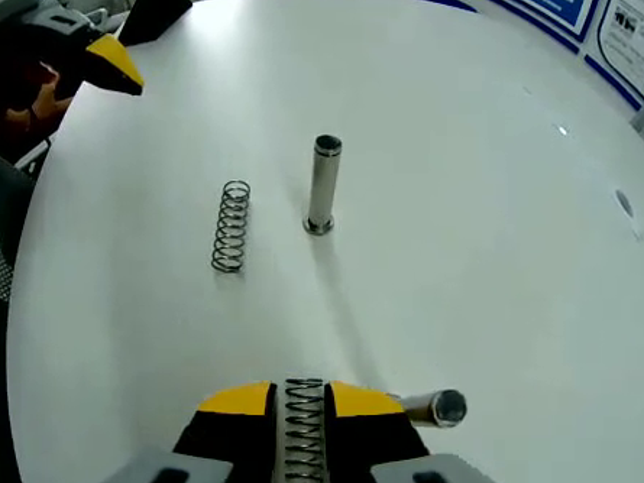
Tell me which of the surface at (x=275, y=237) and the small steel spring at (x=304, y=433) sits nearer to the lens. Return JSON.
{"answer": "small steel spring at (x=304, y=433)"}
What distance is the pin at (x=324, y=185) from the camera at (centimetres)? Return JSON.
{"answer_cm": 13.4}
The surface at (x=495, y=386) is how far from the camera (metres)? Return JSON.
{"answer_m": 0.126}
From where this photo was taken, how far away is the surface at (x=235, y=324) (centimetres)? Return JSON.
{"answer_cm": 13.4}
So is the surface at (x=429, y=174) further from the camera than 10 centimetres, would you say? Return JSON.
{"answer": true}
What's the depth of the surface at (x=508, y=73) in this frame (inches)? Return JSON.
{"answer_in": 14.1}
